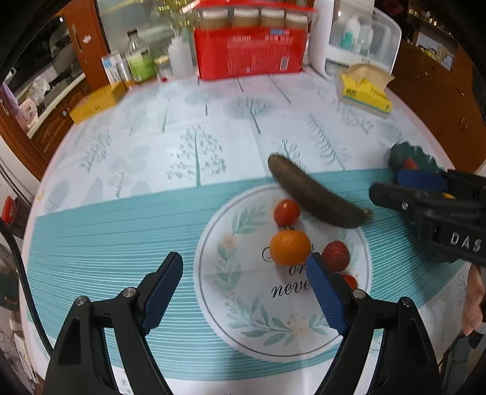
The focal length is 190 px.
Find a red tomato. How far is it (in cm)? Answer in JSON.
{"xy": [285, 213], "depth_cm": 18.9}
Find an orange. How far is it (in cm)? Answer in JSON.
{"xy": [289, 246], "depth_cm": 16.0}
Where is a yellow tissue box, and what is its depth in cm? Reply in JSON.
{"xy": [363, 95], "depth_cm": 30.3}
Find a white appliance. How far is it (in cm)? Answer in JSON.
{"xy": [330, 56], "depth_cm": 33.2}
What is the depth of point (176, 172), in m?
0.247
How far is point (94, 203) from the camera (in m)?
0.227
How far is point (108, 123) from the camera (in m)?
0.337
